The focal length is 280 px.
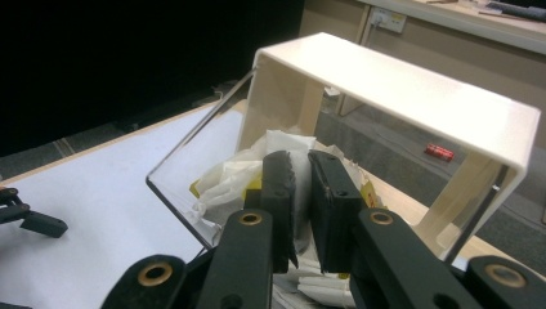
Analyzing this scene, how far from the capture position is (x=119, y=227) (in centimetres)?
34.5

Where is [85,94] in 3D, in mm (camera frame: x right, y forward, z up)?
(-675, 1004, 216)

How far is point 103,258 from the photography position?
31.4 centimetres

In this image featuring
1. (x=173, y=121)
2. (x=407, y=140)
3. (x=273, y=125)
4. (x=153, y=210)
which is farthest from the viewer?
(x=173, y=121)

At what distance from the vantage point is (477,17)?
3.593 feet

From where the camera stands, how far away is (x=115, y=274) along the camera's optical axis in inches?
11.84

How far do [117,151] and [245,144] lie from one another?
344 millimetres

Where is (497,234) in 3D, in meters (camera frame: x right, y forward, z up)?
(0.970, 1.197, -0.348)

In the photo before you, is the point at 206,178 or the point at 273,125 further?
the point at 273,125

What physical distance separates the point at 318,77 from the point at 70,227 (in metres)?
0.357

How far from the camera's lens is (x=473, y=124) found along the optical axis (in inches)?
4.70

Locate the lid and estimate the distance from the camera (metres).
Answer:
(399, 90), 0.138 metres

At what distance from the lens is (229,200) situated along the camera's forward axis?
0.156 metres

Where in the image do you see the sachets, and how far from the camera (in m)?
(225, 180), 0.157 m

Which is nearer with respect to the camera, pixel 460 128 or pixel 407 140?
pixel 460 128

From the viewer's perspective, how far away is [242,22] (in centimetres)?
124.8

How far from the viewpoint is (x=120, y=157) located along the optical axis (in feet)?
1.427

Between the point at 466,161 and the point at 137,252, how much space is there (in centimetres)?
33.3

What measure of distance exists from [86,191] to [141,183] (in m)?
0.069
